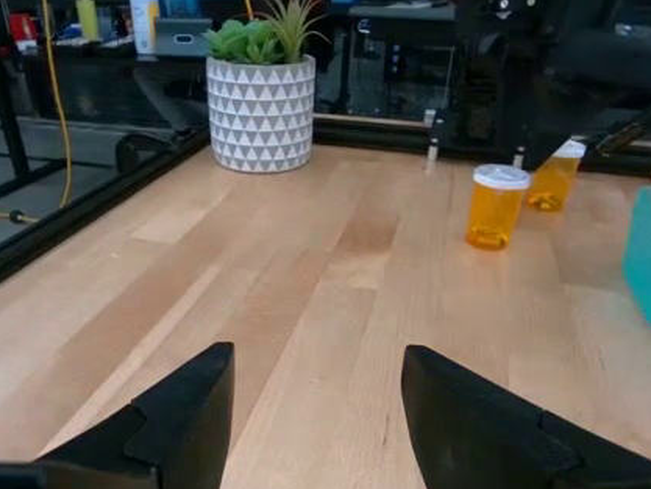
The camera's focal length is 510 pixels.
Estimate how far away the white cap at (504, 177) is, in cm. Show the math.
Actual span: about 4.6 cm
Edge pixels: (473, 177), (530, 177)
Apparent span = 530 - 473 = 57 px
Distance = focal length * actual span / apparent span = 510 * 4.6 / 57 = 41.2 cm
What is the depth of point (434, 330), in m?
0.357
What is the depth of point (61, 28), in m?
2.267
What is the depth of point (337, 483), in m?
0.249
